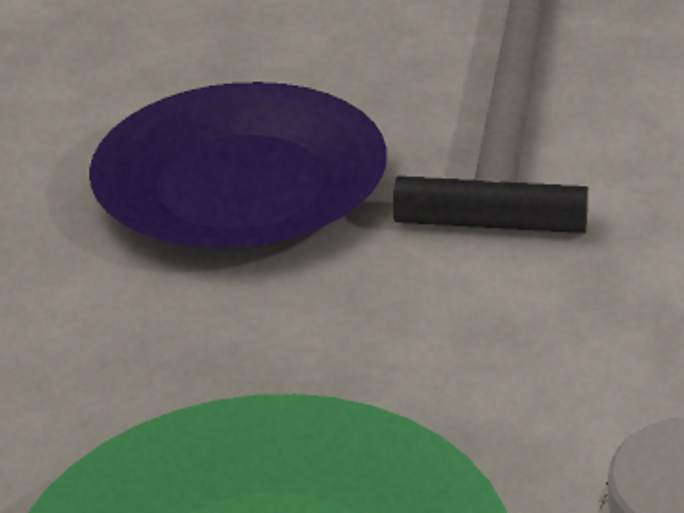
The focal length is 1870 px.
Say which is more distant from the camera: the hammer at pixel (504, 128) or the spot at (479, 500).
The hammer at pixel (504, 128)
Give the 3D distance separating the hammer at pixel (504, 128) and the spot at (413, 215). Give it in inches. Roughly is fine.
3 inches
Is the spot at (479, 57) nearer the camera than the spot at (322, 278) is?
No
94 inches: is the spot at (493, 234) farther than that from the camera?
No
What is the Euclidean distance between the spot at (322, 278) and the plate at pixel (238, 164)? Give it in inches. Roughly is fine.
5 inches
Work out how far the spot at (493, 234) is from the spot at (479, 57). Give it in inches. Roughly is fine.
8 inches
